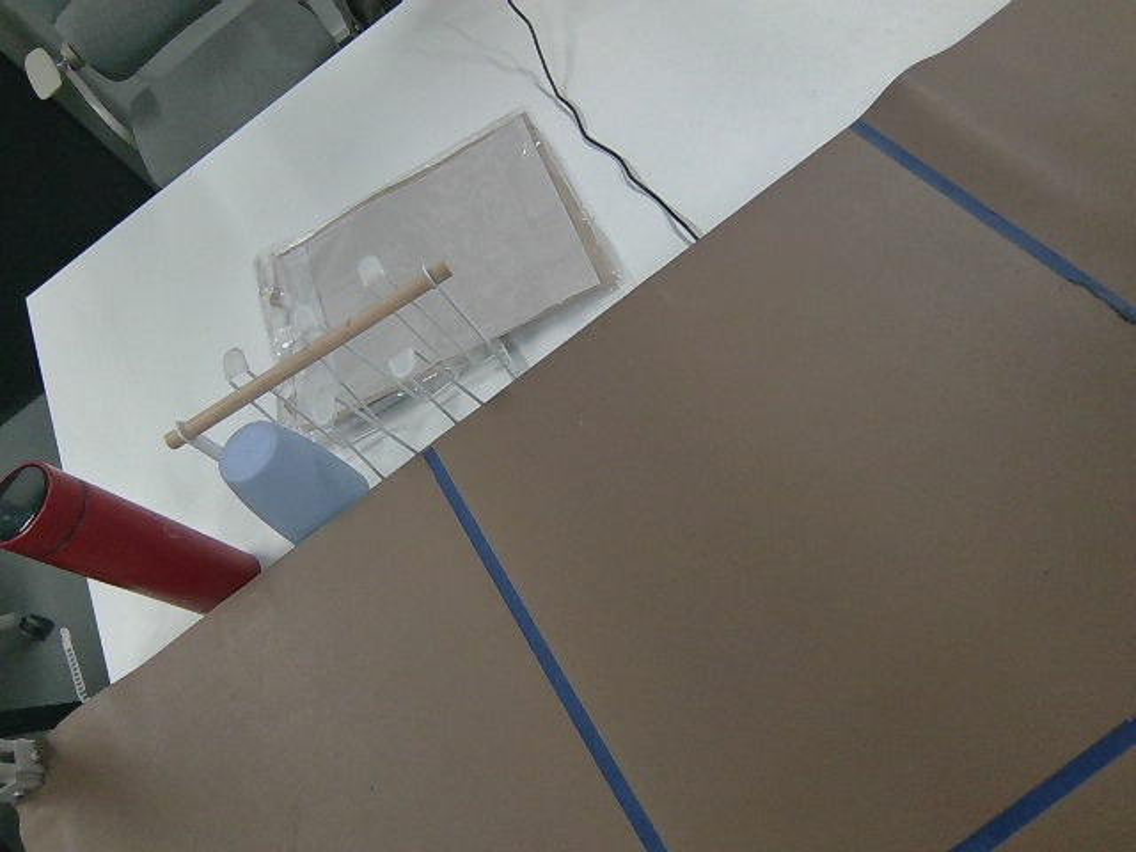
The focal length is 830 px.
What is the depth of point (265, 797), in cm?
54.7
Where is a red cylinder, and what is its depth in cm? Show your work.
Position in the image: (125, 544)
Opposite edges: (109, 585), (137, 504)
Size in the image = √((137 - 109)² + (585 - 504)²) = 86 px
Actual size ≈ 6.2 cm
Distance from the camera = focal length × actual size / size in the image = 830 × 6.2 / 86 = 59.8 cm
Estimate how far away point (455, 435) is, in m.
0.62
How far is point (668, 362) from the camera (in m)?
0.58
